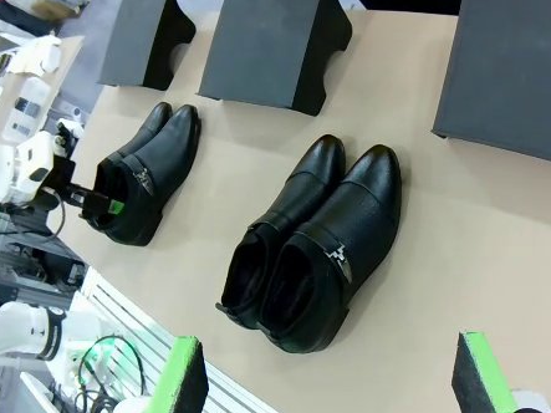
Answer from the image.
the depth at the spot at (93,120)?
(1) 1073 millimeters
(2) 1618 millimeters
(1) 1073 millimeters
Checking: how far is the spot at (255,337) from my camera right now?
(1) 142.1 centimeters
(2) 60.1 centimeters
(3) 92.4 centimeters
(2) 60.1 centimeters
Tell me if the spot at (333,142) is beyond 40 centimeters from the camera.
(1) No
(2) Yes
(2) Yes
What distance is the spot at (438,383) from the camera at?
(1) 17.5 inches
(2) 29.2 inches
(1) 17.5 inches
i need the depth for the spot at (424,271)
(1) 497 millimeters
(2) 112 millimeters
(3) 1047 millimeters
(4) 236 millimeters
(1) 497 millimeters
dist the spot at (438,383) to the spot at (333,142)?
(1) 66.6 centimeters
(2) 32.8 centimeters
(2) 32.8 centimeters
